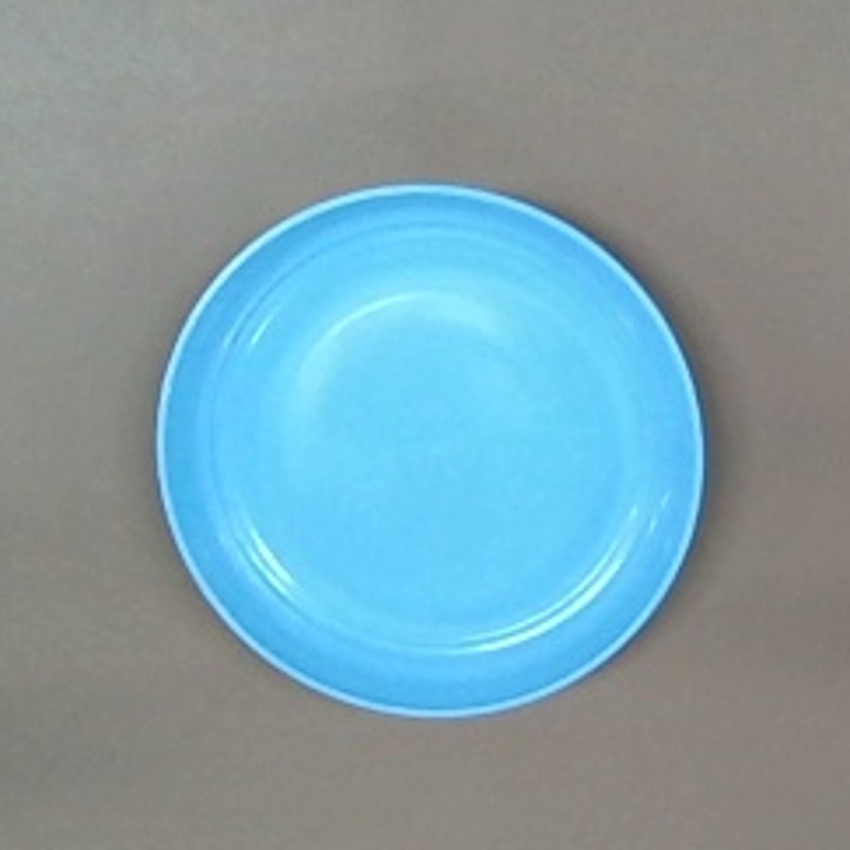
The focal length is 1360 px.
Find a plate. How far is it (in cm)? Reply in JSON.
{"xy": [435, 428], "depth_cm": 50.5}
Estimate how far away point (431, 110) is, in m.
0.49
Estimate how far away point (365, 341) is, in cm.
49.7
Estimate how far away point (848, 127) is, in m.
0.49
